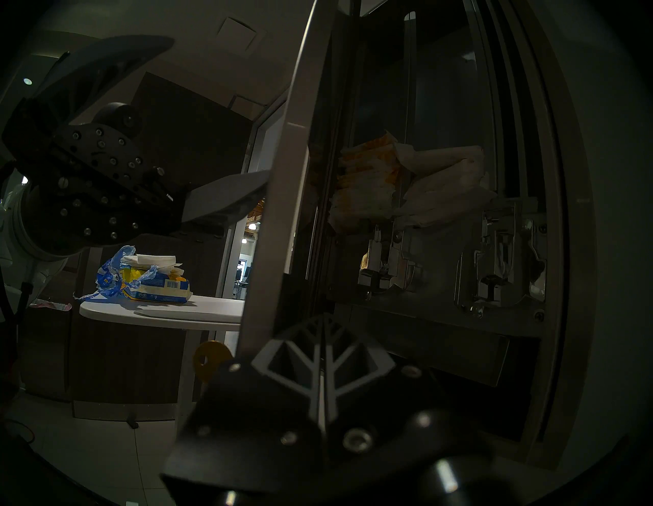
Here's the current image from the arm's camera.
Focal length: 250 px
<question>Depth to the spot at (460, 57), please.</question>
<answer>roughly 0.351m</answer>
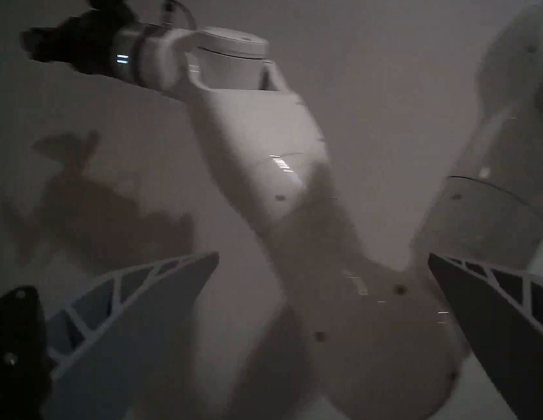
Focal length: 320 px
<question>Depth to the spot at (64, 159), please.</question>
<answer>roughly 0.625m</answer>
